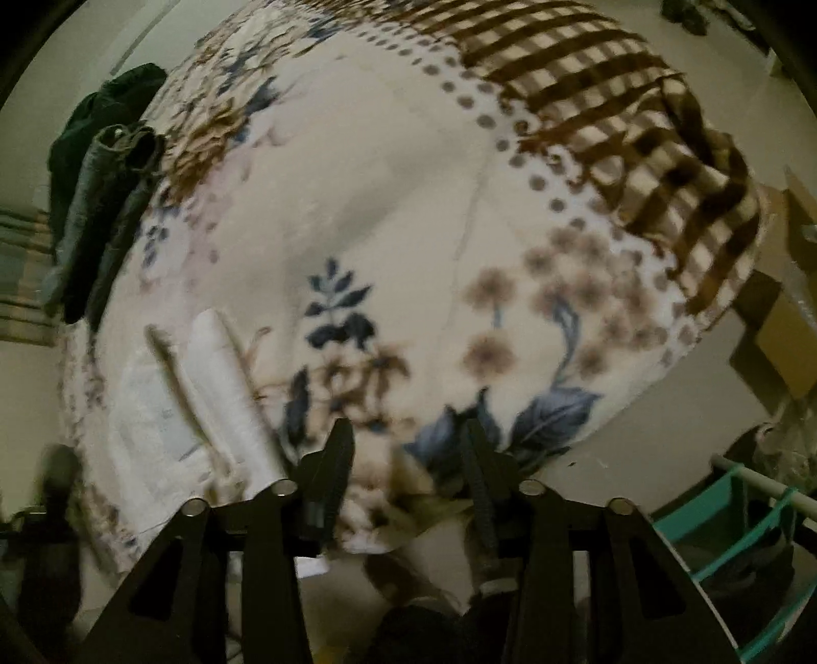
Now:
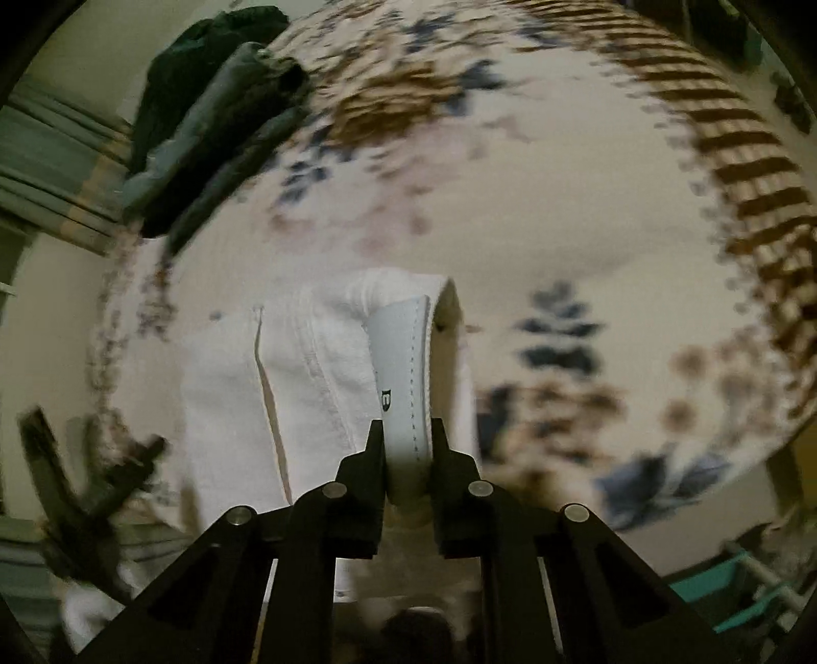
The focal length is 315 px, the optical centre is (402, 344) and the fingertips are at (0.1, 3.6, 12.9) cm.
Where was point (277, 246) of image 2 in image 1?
[145, 306]
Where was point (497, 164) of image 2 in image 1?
[262, 175]
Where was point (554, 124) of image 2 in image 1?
[312, 114]
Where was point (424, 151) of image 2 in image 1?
[214, 189]
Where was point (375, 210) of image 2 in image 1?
[189, 254]
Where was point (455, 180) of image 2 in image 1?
[232, 206]
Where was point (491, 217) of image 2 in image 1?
[260, 227]
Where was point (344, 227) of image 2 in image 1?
[176, 275]
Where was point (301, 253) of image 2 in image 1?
[156, 307]
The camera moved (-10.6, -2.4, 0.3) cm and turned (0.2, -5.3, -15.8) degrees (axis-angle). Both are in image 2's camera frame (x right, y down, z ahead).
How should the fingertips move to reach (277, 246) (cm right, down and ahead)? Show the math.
Same point in image 1: (145, 306)
Lens distortion: too large to triangulate
Depth by eye ≈ 29.3 cm
Right of the camera ≈ -12.8 cm
Down from the camera ≈ -10.0 cm
Offset = (right, down, depth) - fingertips = (-12.8, -10.0, 29.3) - (0.1, 3.6, 12.9) = (-12.9, -13.6, 16.4) cm
Is that point where the fingertips would close? no
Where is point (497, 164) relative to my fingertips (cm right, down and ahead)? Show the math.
Same point in image 1: (262, 175)
Lens distortion: too large to triangulate
Depth by eye ≈ 20.6 cm
Right of the camera ≈ 7.4 cm
Down from the camera ≈ -13.9 cm
Offset = (right, down, depth) - fingertips = (7.4, -13.9, 20.6) - (0.1, 3.6, 12.9) = (7.3, -17.5, 7.7) cm
Is that point where the fingertips would close? no
